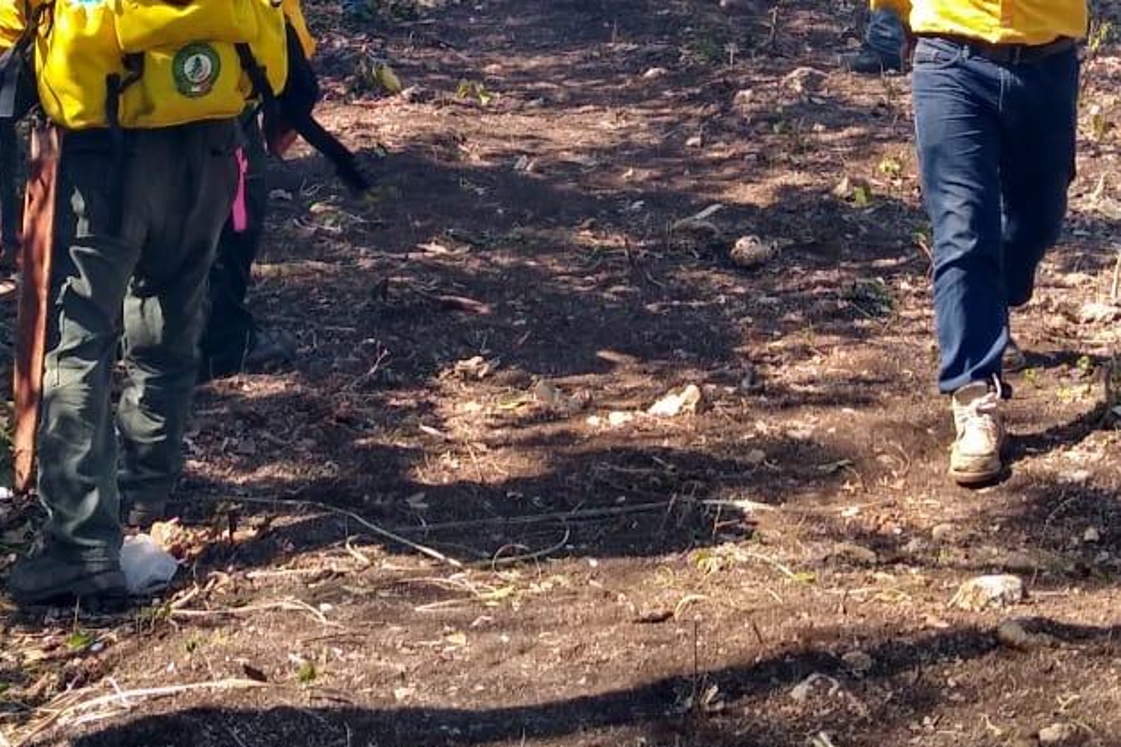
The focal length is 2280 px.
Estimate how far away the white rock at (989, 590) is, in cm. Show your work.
Opposite edges: (956, 595), (1024, 589)
True size: about 14.1 cm
Size in the image = sqrt((1024 - 956)^2 + (595 - 589)^2) = 68 px
Distance from the camera = focal length * true size / size in the image = 2280 * 14.1 / 68 = 472.8 cm
